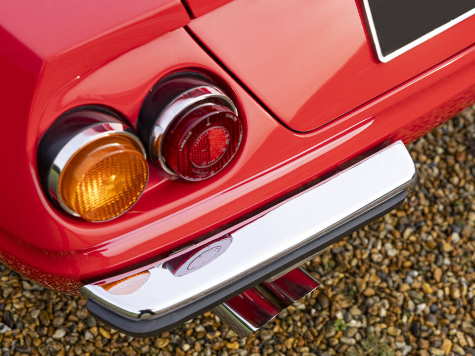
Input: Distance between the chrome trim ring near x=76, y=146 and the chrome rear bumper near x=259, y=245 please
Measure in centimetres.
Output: approx 27.4 centimetres
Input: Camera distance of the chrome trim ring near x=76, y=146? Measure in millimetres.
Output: Around 769 millimetres.
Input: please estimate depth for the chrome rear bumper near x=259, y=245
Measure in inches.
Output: Approximately 36.3 inches.
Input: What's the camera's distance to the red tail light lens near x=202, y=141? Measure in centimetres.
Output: The depth is 83.0 centimetres.
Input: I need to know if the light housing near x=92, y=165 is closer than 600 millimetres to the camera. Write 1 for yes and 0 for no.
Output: 0
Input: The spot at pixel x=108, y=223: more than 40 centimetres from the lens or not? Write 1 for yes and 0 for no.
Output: 1
